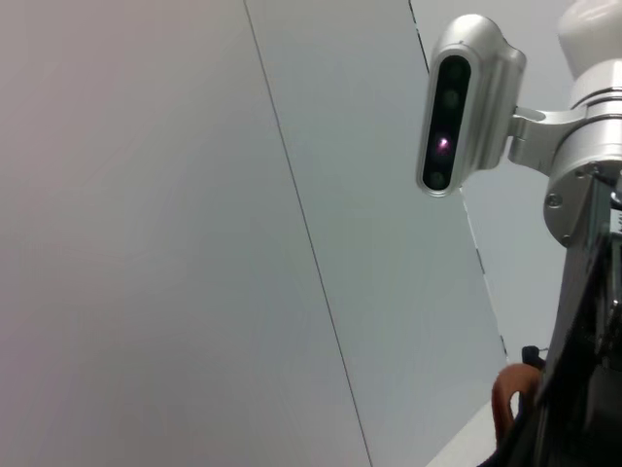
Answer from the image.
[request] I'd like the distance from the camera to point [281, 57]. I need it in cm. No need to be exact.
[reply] approximately 67 cm
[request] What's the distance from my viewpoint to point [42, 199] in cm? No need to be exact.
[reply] approximately 44 cm
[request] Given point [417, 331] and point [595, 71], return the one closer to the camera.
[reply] point [595, 71]
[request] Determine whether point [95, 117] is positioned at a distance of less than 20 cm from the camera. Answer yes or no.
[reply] no
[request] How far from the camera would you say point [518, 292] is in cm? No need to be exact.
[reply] approximately 92 cm
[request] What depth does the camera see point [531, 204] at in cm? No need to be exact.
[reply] approximately 88 cm
